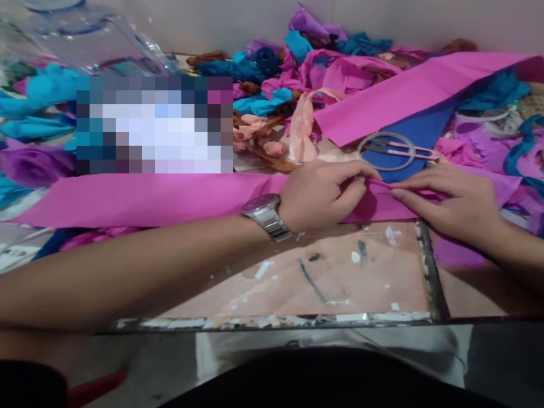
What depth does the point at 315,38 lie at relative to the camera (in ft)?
1.154

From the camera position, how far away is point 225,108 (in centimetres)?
30.3

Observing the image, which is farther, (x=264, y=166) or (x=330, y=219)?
(x=264, y=166)

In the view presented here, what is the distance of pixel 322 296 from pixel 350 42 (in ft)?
1.633

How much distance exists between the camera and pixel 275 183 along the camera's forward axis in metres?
0.321

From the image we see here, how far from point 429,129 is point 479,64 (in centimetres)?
14.6

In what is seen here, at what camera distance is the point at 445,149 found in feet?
0.924

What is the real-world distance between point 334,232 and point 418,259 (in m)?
0.115

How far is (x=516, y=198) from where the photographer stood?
228 mm

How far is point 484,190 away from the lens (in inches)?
6.94

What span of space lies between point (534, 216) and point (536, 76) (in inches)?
14.23

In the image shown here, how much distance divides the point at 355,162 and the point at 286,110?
216 millimetres

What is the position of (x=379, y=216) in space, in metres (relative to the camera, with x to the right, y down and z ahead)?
(0.135, 0.022, 0.269)

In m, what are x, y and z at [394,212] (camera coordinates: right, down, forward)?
(0.150, 0.016, 0.258)

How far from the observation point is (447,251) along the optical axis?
0.247 m

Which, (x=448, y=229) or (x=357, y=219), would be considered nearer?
(x=448, y=229)

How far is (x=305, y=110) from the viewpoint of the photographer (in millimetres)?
330

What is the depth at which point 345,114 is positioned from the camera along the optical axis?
32.3cm

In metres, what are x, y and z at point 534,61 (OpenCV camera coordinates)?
(0.410, -0.304, 0.255)

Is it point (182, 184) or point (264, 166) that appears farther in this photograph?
point (264, 166)

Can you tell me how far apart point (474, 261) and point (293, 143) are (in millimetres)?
323
